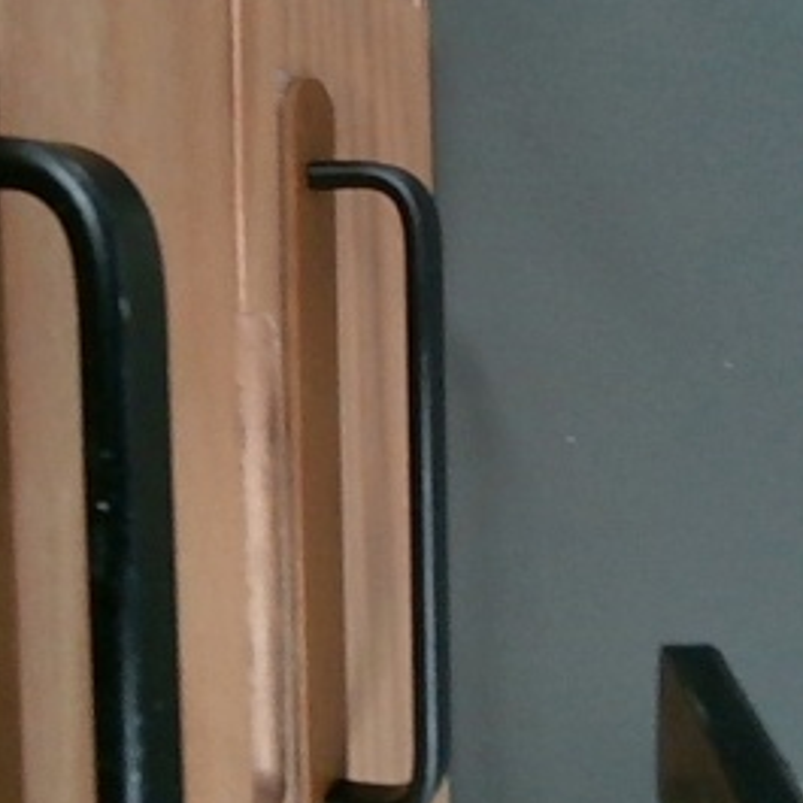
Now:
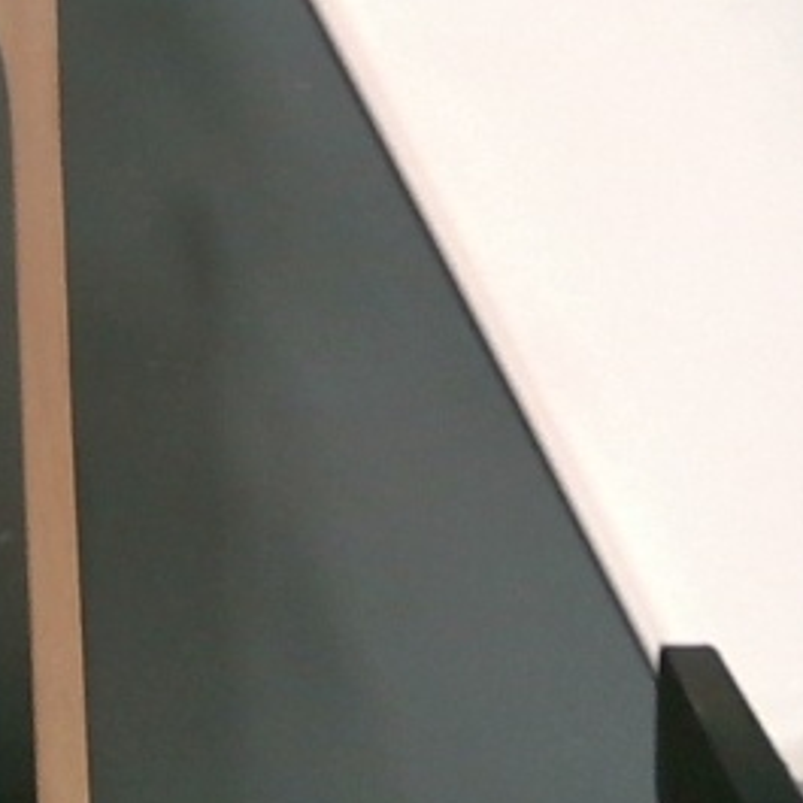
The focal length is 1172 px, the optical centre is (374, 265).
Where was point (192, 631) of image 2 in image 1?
[762, 640]
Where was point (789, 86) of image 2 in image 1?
out of view
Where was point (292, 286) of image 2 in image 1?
out of view
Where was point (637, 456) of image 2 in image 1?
out of view
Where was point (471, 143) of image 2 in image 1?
out of view
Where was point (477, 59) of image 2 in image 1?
out of view
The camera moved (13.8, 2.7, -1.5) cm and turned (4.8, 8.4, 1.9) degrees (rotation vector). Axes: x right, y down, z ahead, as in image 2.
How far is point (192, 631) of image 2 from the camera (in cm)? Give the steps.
In image 1: (762, 640)
Lens distortion: small
With the camera's turn undone = (762, 640) rotated by (-4.8, -8.4, -1.9) degrees = (601, 725)
Disparity in x = 601 - 192 = 409 px
Pixels from centre = 601 - 374 = 227 px
Depth = (focal length * move right - pixels from centre * move ahead) / disparity = (1172 * 13.8 - 227 * (-1.5)) / 409 = (16173.6 - (-340.5)) / 409 = 16514.1 / 409 = 40.4 cm
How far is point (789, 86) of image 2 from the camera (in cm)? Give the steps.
In image 1: out of view, so can't triangulate
Estimated depth: about 37.3 cm
